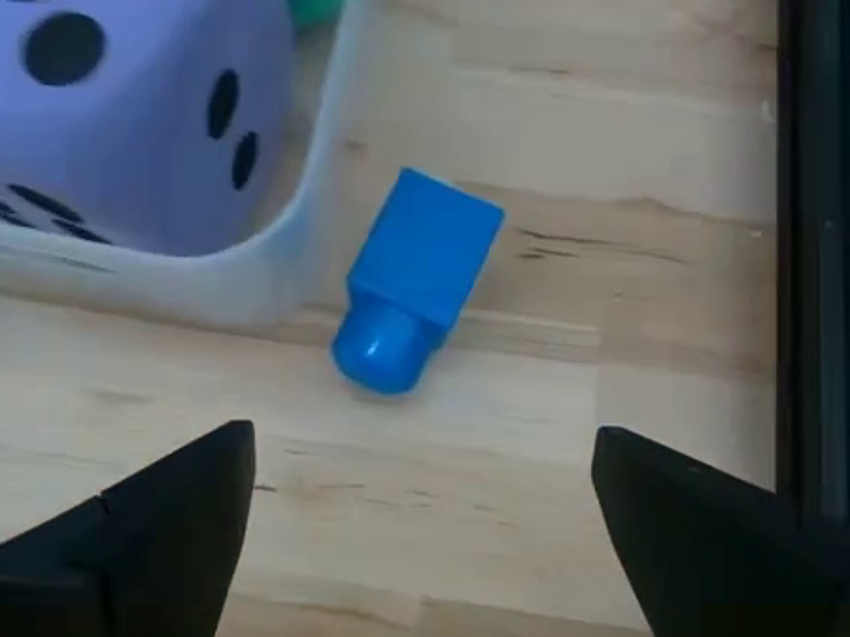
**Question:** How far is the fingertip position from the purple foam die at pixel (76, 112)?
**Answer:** 9.5 cm.

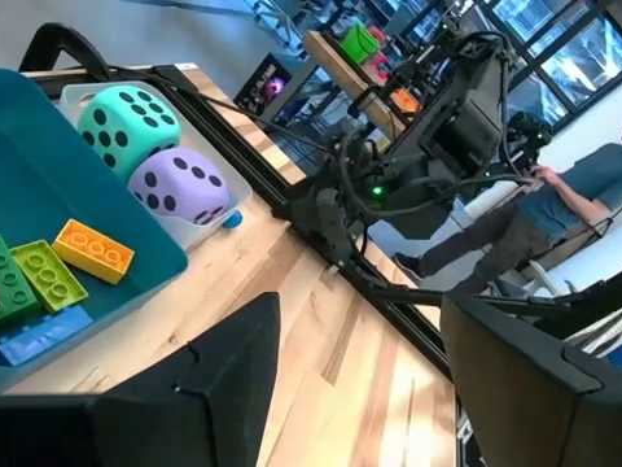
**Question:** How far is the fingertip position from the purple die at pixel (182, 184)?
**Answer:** 37.6 cm.

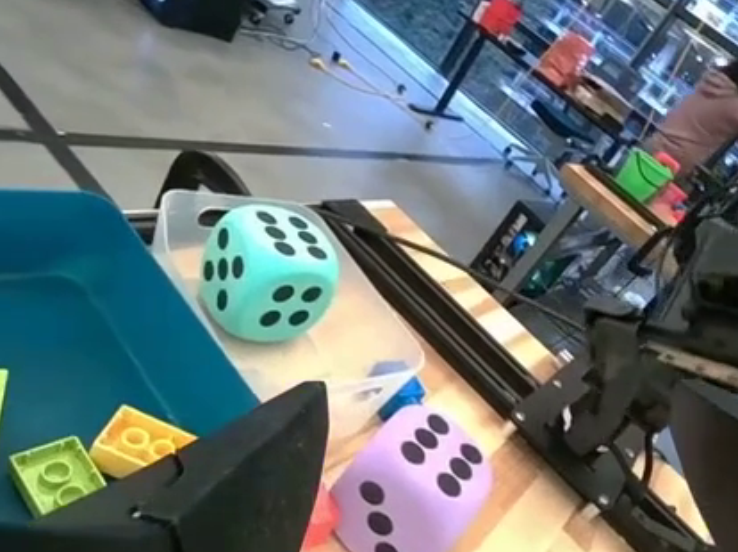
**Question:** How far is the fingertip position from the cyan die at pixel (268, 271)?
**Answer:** 34.1 cm.

